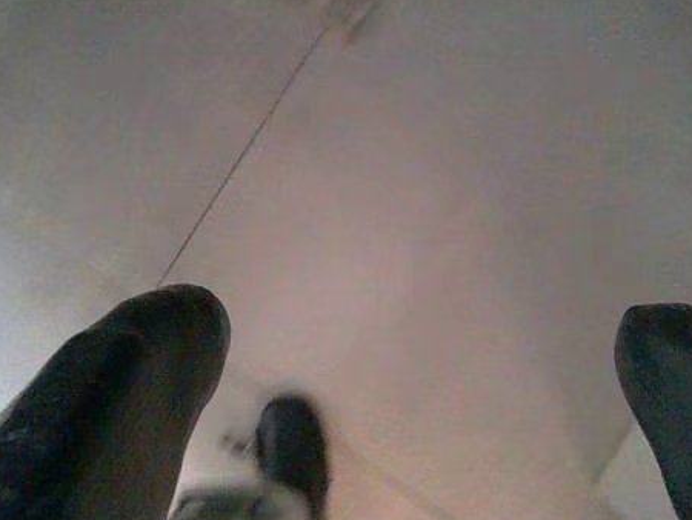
Prompt: What is the depth value of point column 469, row 283? I need it in centimeters.
Response: 63.4

Prompt: Please identify which of point column 85, row 408 and point column 525, row 433 is nearest the camera.
Response: point column 85, row 408

Prompt: For point column 19, row 414 and point column 357, row 22, which is farther from the camera?
Response: point column 357, row 22

Prompt: Estimate the distance between the camera and point column 234, row 443. I need it in centimeters.
Response: 64.3

Prompt: What's the 3D distance point column 19, row 414 to point column 525, row 433? I need it in centimeters.
Response: 61.6

Prompt: Could you estimate how far point column 23, row 205 is from the camera? I need it in centimeters.
Response: 68.3

